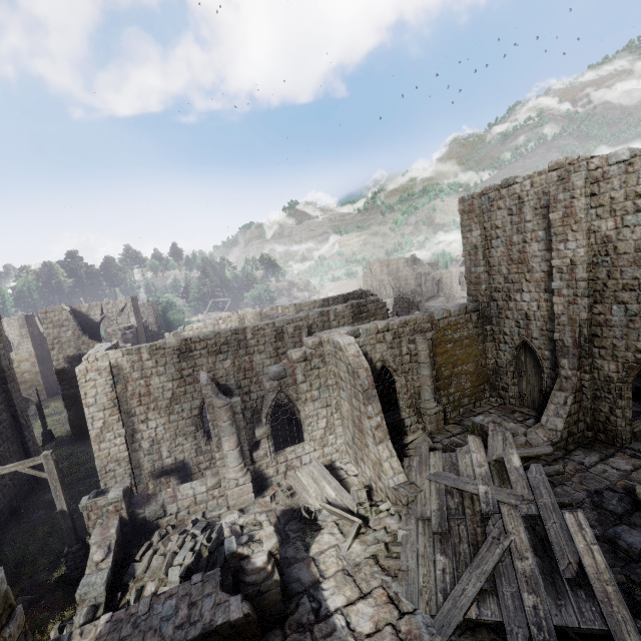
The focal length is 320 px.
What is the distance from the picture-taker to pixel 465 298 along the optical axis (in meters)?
67.8

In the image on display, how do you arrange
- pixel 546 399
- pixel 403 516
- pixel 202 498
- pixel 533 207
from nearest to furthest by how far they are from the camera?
1. pixel 403 516
2. pixel 202 498
3. pixel 533 207
4. pixel 546 399

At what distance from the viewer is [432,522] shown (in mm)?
9898

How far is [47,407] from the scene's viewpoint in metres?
37.6

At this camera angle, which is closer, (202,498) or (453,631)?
(453,631)

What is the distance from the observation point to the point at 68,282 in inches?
3095

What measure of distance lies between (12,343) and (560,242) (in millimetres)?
54810

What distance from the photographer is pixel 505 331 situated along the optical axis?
17516 mm

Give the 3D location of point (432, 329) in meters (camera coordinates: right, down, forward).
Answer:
(5.90, 0.45, 16.94)

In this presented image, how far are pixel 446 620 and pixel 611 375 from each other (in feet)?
38.1

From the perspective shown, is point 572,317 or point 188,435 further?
point 188,435

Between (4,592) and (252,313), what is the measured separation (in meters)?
20.2

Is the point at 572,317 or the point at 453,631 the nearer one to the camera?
the point at 453,631

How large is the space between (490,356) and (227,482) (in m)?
15.2

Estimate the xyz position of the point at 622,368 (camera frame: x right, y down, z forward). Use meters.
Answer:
(12.08, 1.90, 12.82)

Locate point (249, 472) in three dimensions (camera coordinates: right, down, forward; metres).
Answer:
(-2.94, 6.32, 13.34)

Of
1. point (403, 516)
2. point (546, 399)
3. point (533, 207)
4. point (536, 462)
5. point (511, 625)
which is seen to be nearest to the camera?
point (511, 625)

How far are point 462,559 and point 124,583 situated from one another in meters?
10.4

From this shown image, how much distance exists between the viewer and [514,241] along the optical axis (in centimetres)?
1598

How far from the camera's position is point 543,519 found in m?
8.80

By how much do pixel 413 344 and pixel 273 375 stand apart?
7.24 m

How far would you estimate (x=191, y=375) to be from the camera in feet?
53.0

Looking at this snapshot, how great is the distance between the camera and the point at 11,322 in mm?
39125
